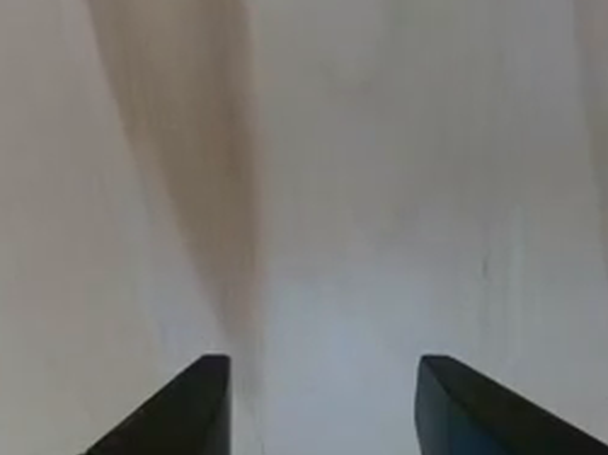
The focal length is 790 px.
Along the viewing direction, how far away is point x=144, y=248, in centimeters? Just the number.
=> 14.8
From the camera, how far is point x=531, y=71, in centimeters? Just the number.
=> 13.7
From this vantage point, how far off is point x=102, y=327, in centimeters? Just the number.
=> 15.2
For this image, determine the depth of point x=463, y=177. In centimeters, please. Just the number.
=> 14.2
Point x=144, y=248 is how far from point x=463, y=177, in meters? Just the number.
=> 0.060
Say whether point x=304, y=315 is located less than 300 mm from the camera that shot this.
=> Yes.
